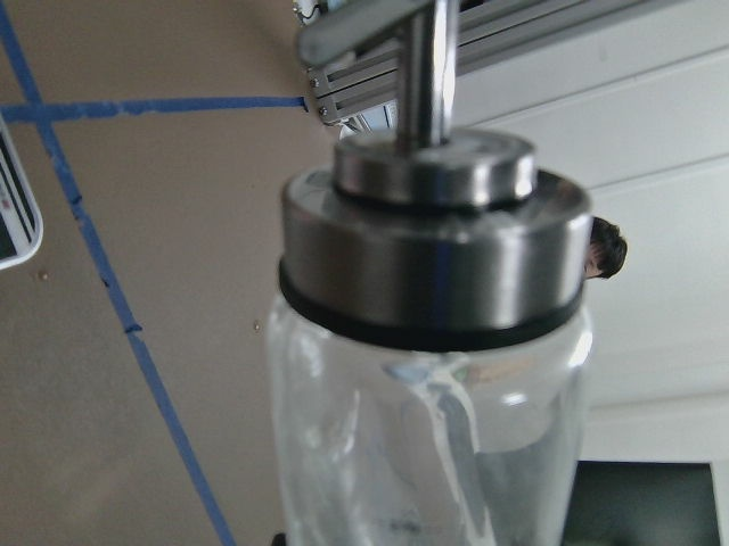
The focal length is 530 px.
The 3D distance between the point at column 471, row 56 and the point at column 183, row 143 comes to 319 millimetres.
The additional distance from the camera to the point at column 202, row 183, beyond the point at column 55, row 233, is 124 millimetres.
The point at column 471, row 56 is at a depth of 550 millimetres.
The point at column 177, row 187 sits 374 millimetres from the camera.
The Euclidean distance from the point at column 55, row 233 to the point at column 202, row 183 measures 138 millimetres.
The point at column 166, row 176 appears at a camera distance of 367 millimetres.
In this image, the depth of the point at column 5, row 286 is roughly 248 millimetres.
